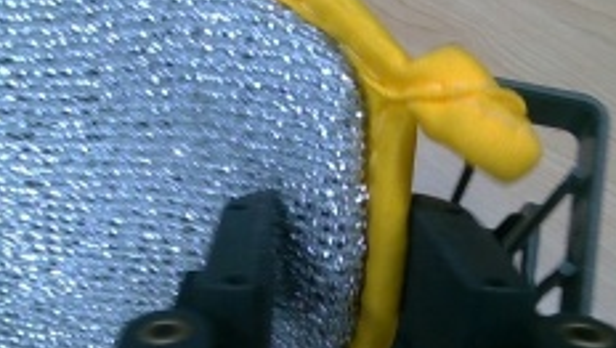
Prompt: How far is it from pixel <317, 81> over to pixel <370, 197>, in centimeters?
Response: 2.0

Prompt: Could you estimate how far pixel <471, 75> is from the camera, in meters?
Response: 0.081

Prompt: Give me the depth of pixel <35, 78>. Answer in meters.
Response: 0.110

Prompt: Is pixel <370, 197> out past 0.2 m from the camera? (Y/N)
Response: N

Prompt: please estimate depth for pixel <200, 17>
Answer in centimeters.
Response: 10.3

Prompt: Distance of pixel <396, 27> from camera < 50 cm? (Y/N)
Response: Y

